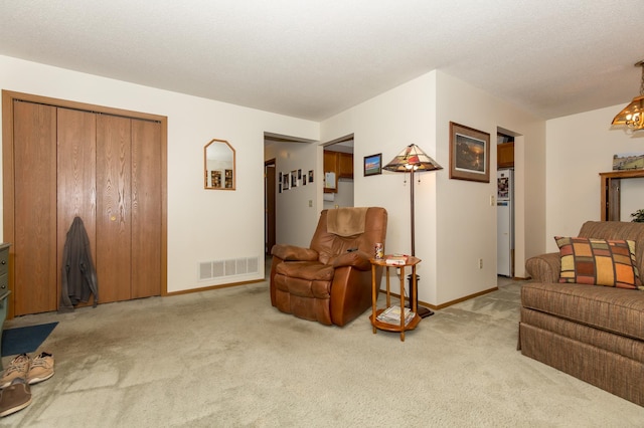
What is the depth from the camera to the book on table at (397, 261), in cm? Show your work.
Edge pixels: (385, 260), (407, 260)
Physical size parallel to the image plane ~ 17.8 cm
Apparent size = 407 - 385 = 22 px
Focal length ~ 300 px
Depth = focal length * physical size / apparent size = 300 * 17.8 / 22 = 242.7 cm
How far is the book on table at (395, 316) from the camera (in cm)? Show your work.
Edge pixels: (379, 314), (411, 320)
Physical size parallel to the image plane ~ 27.0 cm
Apparent size = sqrt((411 - 379)**2 + (320 - 314)**2) = 33 px
Depth = focal length * physical size / apparent size = 300 * 27.0 / 33 = 245.5 cm
